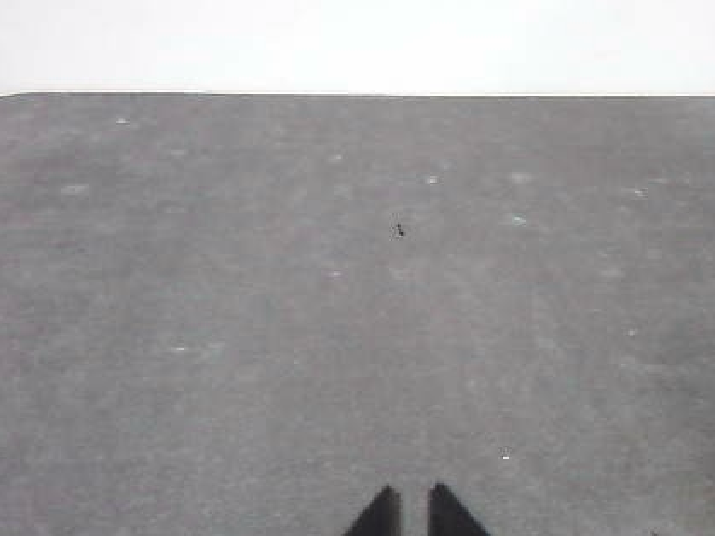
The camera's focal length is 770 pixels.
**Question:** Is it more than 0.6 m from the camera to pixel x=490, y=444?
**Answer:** No

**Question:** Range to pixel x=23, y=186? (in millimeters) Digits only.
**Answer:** 534

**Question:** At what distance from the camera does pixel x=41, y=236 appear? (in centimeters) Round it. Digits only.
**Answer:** 47

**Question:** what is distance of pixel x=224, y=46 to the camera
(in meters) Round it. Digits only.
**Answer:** 0.70

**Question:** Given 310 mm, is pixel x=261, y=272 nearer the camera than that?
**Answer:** No

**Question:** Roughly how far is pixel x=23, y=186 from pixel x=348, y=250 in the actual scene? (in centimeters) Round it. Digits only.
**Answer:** 23

